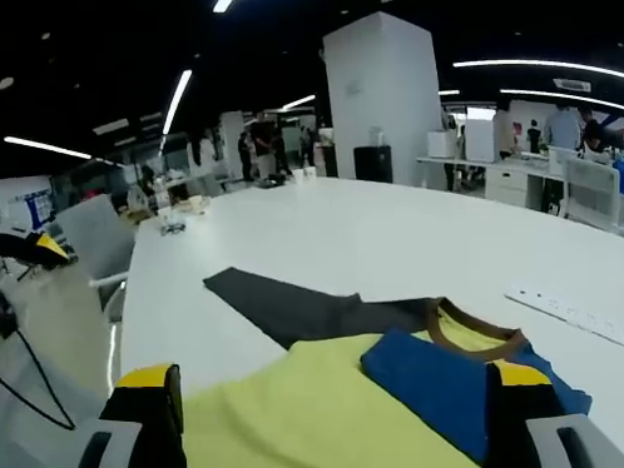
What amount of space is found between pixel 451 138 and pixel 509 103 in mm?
4349

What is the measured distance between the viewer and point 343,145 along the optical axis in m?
3.22

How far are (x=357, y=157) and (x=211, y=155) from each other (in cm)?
427.4

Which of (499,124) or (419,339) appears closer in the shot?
(419,339)

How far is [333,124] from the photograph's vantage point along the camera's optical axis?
3.26 metres

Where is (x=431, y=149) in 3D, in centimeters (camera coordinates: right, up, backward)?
(117.3, 86.5, -236.2)

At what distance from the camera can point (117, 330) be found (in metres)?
0.85

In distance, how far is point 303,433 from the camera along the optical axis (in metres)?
0.20

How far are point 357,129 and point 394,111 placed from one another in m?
0.54

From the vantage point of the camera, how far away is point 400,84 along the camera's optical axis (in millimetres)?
2506

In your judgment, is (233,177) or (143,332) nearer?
(143,332)

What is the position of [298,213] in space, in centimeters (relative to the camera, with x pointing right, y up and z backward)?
(-4.8, 7.4, -95.3)

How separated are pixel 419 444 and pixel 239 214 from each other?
1.02m

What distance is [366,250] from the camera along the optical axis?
1.930 feet

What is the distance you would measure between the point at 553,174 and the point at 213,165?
6210 millimetres

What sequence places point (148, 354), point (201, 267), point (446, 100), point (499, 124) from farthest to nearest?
point (446, 100), point (499, 124), point (201, 267), point (148, 354)

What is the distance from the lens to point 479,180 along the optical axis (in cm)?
340.4

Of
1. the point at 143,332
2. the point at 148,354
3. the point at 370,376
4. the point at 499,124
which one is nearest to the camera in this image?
the point at 370,376

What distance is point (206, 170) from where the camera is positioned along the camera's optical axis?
18.959 ft

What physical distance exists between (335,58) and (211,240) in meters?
3.12

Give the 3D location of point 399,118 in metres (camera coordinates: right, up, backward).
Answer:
(0.925, 1.288, -2.601)

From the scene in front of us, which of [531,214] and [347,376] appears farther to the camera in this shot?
[531,214]

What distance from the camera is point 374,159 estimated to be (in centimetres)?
267.1
